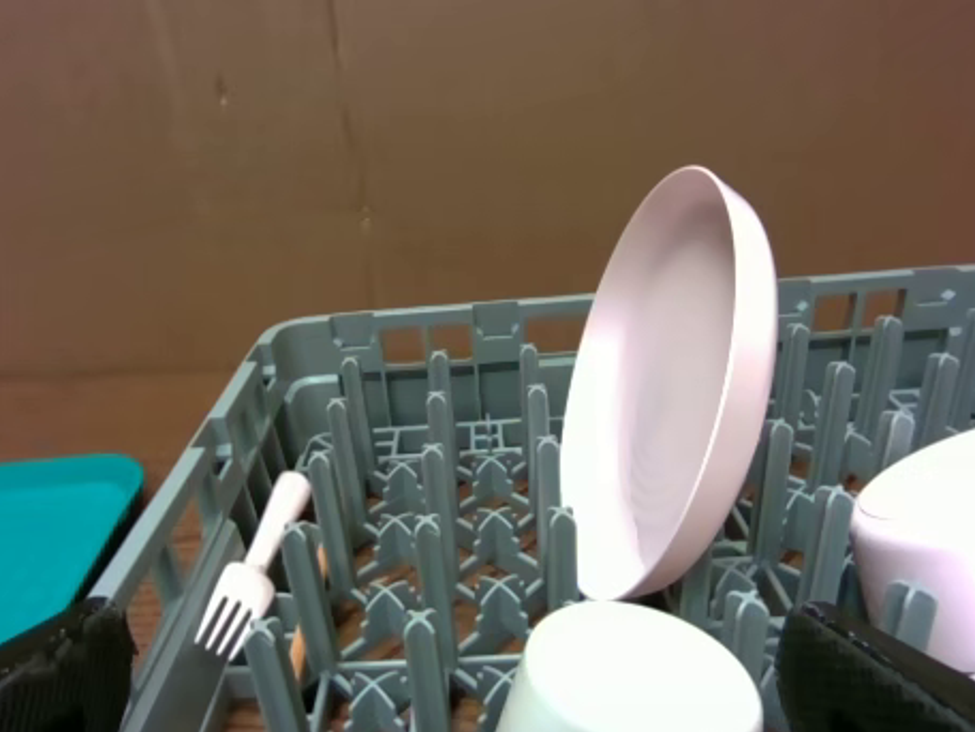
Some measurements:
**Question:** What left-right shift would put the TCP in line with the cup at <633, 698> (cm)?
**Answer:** 4.1 cm to the right

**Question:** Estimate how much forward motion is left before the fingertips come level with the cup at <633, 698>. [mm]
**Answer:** 41 mm

